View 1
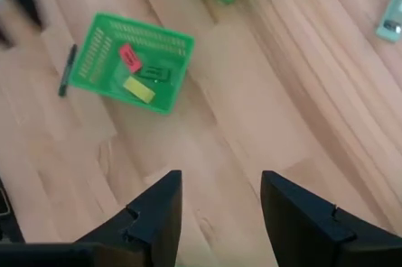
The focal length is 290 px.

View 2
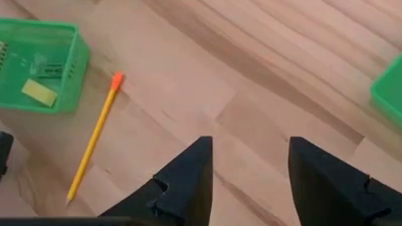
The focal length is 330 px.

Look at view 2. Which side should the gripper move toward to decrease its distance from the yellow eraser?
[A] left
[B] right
A
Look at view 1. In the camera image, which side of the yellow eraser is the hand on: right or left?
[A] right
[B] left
A
